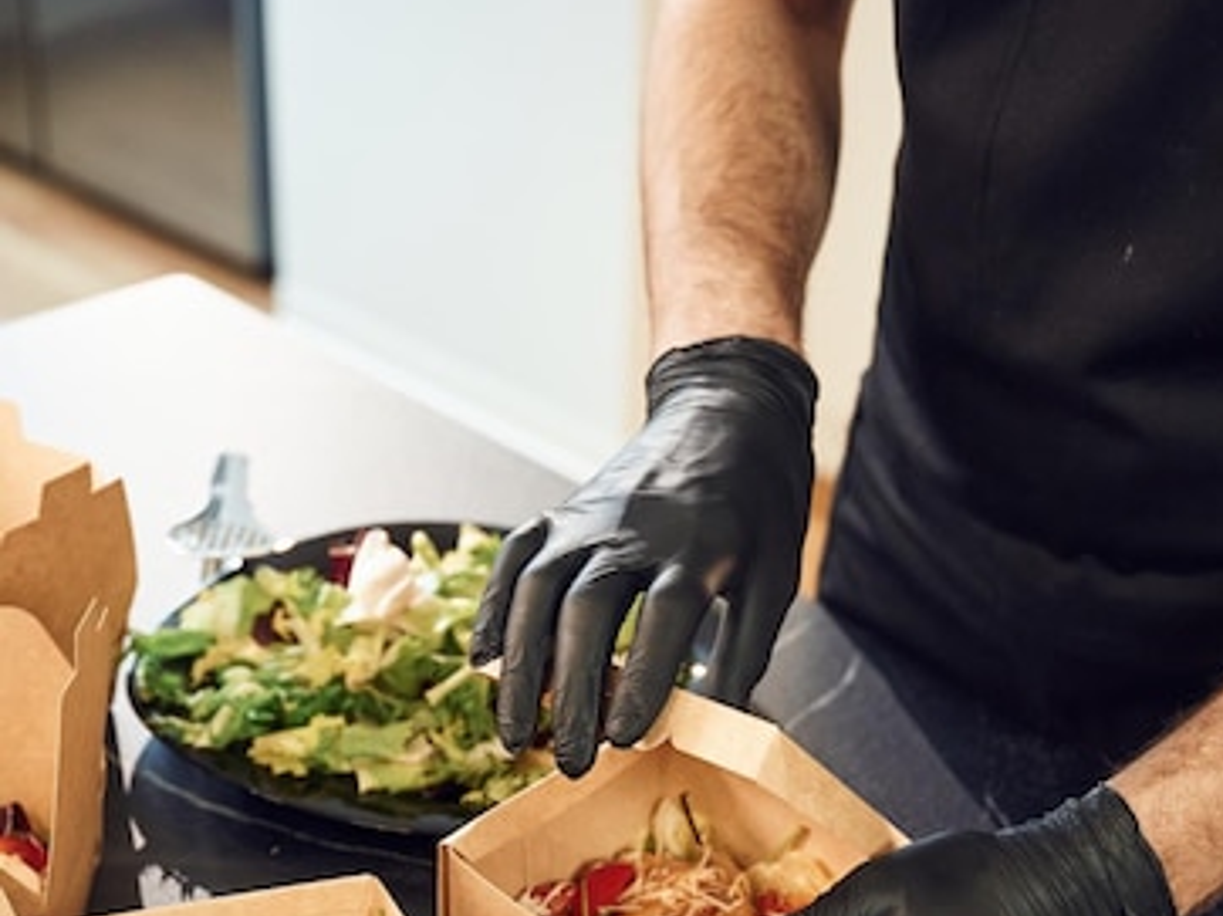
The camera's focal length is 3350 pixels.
The physical width of the serving tongs at <224, 522> comes out to 0.06 m.
The black plate at <329, 792> has a depth from the camera of 1.26 m.
The real-world distance between the serving tongs at <224, 522> and the black plate at <329, 792> is approximately 0.20 m.
